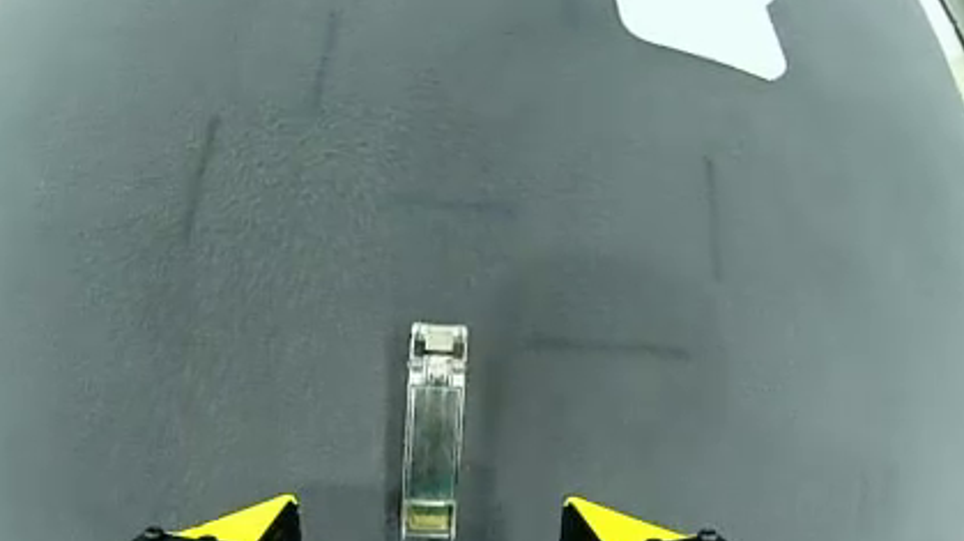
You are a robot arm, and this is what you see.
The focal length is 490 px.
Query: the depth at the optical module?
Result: 126 millimeters.
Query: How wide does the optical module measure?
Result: 16 millimeters.
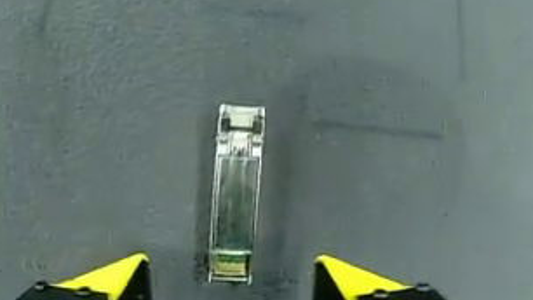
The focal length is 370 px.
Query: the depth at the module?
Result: 118 millimeters.
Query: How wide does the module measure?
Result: 15 millimeters.
